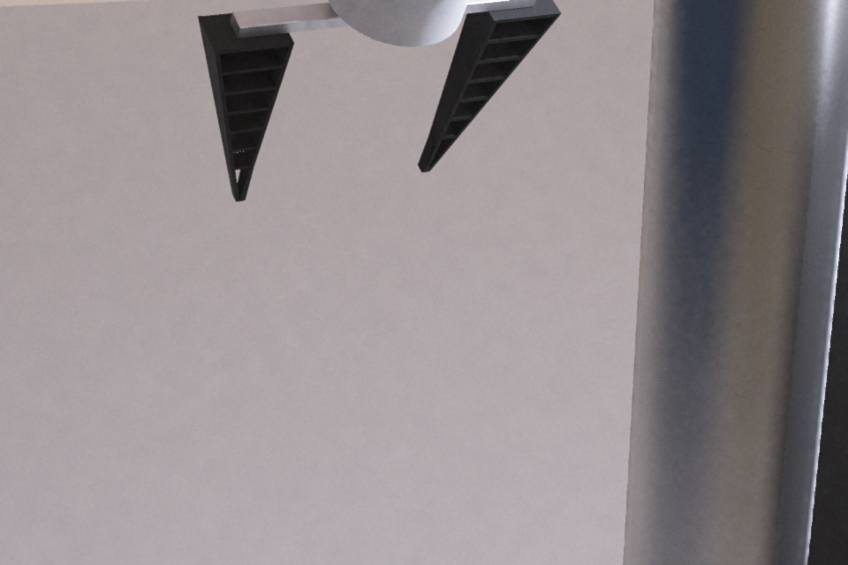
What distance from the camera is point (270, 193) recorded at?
3686 millimetres

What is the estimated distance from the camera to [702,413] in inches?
15.20

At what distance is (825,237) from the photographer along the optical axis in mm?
376

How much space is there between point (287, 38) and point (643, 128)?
12.009 ft

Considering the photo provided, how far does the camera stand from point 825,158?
367 millimetres

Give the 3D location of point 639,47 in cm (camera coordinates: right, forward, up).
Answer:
(65.7, 478.1, 71.6)

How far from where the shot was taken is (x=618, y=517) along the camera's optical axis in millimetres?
2620

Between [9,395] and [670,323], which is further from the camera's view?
[9,395]

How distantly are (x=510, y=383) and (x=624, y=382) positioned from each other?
221mm

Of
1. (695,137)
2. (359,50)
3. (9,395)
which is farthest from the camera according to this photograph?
(359,50)

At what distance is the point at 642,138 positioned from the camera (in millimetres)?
4126

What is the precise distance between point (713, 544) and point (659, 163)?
0.322 ft

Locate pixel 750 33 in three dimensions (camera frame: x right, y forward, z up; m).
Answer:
(0.073, 0.353, 0.056)

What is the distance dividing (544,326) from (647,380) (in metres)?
2.801

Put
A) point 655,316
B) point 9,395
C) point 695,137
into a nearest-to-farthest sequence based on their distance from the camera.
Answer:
point 695,137 < point 655,316 < point 9,395

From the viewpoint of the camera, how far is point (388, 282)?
3320mm

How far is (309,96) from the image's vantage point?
13.965 ft

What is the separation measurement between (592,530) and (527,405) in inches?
15.21

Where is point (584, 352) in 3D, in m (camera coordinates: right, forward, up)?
(0.317, 3.104, -0.139)

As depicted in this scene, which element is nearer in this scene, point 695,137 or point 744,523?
point 695,137

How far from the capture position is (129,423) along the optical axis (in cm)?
278.9

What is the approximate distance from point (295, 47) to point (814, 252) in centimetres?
431.0

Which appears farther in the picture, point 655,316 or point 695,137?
point 655,316
